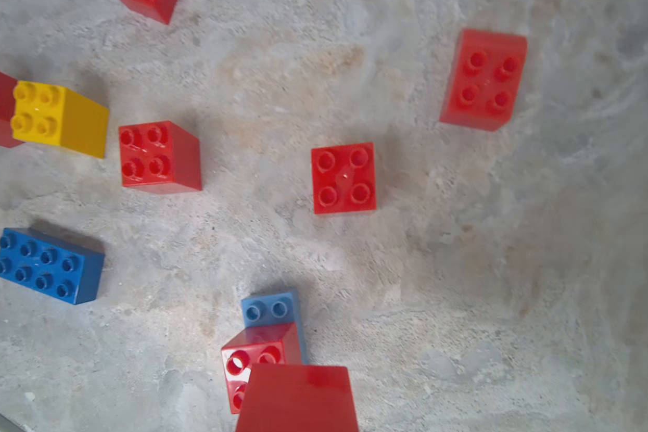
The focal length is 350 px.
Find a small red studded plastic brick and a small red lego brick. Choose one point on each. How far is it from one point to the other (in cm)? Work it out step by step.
Small red studded plastic brick: at (159, 149), depth ≈ 19.4 cm
Small red lego brick: at (484, 82), depth ≈ 18.2 cm
Offset across the image ≈ 17.7 cm
Depth offset = 19.4 - 18.2 = 1.2 cm
Distance = sqrt(offset across the image^2 + depth offset^2) = sqrt(17.7^2 + 1.2^2) = 17.7 cm
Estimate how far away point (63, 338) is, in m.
0.252
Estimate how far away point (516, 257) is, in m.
0.202
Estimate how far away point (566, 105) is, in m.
0.195
